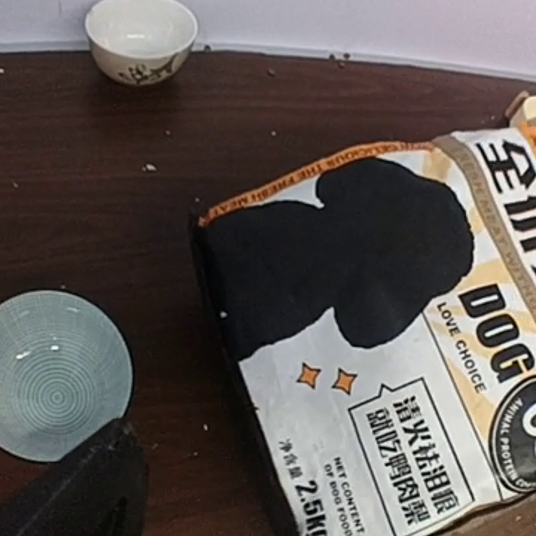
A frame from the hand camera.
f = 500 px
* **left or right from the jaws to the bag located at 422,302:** right
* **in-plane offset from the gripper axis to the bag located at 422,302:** 0.04 m right / 0.08 m down
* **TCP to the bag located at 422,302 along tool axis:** 0.16 m
